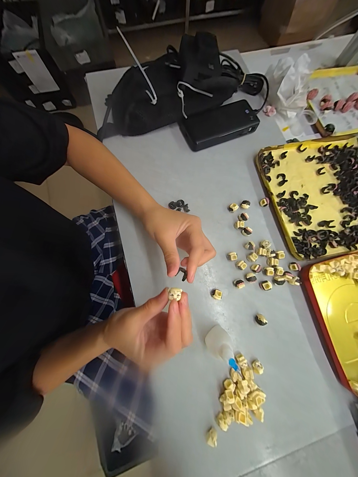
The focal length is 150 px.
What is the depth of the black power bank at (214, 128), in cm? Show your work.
Edge pixels: (184, 138), (256, 114)
Real span: about 16.6 cm
Span in pixels = sqrt((256 - 184)^2 + (138 - 114)^2) = 76 px
Depth = focal length * real span / span in pixels = 150 * 16.6 / 76 = 32.8 cm
